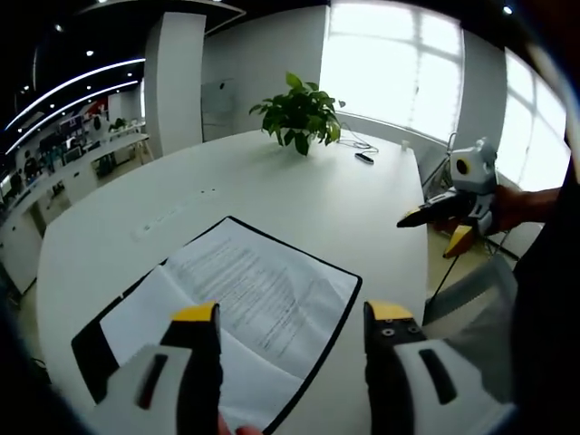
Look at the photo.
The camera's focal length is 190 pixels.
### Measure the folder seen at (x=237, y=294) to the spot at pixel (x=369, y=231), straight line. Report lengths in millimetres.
The distance is about 313 millimetres.

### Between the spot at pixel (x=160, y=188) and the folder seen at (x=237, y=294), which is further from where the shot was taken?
the spot at pixel (x=160, y=188)

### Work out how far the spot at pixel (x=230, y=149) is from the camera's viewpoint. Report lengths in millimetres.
It's about 891 millimetres away.

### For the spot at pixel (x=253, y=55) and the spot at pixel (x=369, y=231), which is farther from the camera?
It's the spot at pixel (x=253, y=55).

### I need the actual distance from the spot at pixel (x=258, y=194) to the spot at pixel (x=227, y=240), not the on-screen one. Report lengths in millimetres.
It comes to 202 millimetres.

